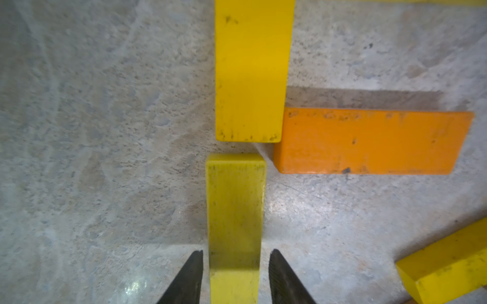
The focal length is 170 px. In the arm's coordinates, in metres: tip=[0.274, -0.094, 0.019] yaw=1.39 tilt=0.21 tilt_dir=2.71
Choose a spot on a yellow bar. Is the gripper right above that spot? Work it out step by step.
Yellow bar: at (252, 23)
Where the gripper would land: (236, 255)
Gap right in the picture: about 0.006 m
Gap up in the picture: about 0.102 m
Picture right, in the arm's axes = (cos(yaw), sin(yaw)) = (cos(1.39), sin(1.39)) = (0.180, 0.984)
Picture up, in the arm's axes = (-sin(yaw), cos(yaw)) = (-0.984, 0.180)
Move = gap right * picture right + gap up * picture up = 0.006 * (0.180, 0.984) + 0.102 * (-0.984, 0.180) = (-0.099, 0.024) m
Target = tip + move = (0.274, -0.094) + (-0.099, 0.024) = (0.175, -0.070) m
Length of the move = sqrt((-0.099)^2 + 0.024^2) = 0.102 m
Lined up (within 0.02 m)? 0.102 >= 0.02, so no
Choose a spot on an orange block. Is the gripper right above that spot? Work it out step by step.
Orange block: at (355, 141)
Where the gripper would land: (236, 255)
Gap right in the picture: about 0.054 m
Gap up in the picture: about 0.061 m
Picture right, in the arm's axes = (cos(yaw), sin(yaw)) = (cos(1.39), sin(1.39)) = (0.180, 0.984)
Picture up, in the arm's axes = (-sin(yaw), cos(yaw)) = (-0.984, 0.180)
Move = gap right * picture right + gap up * picture up = 0.054 * (0.180, 0.984) + 0.061 * (-0.984, 0.180) = (-0.050, 0.064) m
Target = tip + move = (0.274, -0.094) + (-0.050, 0.064) = (0.224, -0.030) m
Length of the move = sqrt((-0.050)^2 + 0.064^2) = 0.081 m
Lined up (within 0.02 m)? 0.081 >= 0.02, so no
